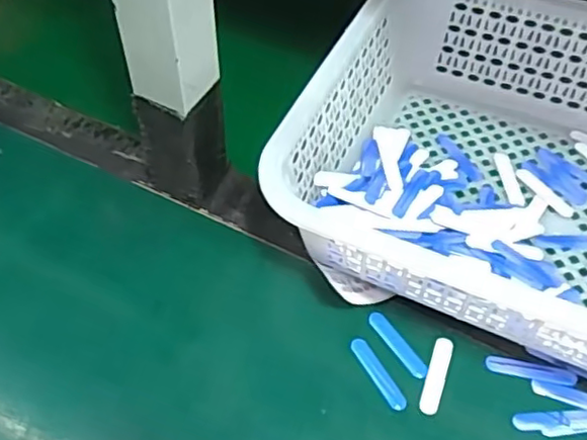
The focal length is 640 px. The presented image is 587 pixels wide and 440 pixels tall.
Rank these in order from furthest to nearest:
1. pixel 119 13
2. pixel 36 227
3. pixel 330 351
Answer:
pixel 36 227, pixel 330 351, pixel 119 13

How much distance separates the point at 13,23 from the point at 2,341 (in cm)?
44.1

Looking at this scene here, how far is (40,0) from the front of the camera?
28.32 inches

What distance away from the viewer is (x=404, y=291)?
1.341ft

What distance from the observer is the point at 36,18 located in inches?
28.47

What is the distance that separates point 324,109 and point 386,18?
10.7 centimetres

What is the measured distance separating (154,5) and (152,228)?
0.559 feet

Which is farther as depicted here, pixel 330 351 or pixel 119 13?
pixel 330 351

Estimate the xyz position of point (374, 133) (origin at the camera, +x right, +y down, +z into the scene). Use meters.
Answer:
(0.060, -0.065, 0.510)

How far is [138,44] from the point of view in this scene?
1.216 ft

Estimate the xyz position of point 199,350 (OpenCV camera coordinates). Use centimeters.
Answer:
(-6.1, 8.5, 39.9)

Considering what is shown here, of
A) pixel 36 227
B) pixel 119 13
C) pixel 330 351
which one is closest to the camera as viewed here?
pixel 119 13

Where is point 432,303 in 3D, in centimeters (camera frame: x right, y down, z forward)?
(8.4, 5.3, 40.0)

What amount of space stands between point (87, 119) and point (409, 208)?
27.2 cm

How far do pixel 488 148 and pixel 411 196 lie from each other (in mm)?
88

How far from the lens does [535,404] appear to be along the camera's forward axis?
1.255 ft

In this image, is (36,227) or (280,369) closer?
(280,369)

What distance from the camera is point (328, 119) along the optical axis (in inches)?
17.44

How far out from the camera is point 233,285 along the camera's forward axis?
42.7 centimetres

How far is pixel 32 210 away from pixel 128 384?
0.169m

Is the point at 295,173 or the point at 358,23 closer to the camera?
the point at 295,173

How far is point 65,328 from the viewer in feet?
1.346

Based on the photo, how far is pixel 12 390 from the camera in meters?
0.382
